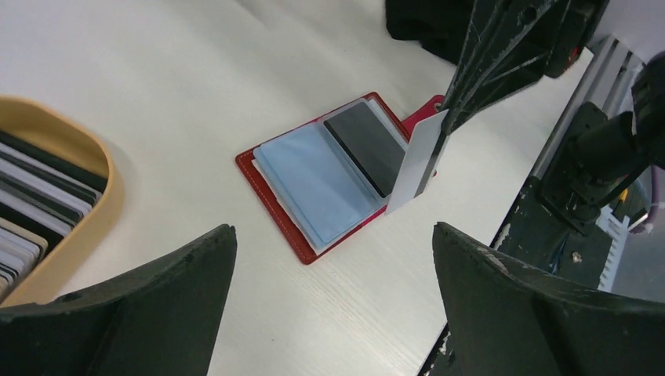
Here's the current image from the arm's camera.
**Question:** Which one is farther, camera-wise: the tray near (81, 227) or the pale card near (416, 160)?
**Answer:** The pale card

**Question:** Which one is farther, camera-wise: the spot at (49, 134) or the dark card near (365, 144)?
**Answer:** The dark card near (365, 144)

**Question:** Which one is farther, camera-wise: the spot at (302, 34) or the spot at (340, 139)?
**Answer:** The spot at (302, 34)

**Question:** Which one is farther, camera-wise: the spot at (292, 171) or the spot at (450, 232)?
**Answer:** The spot at (292, 171)

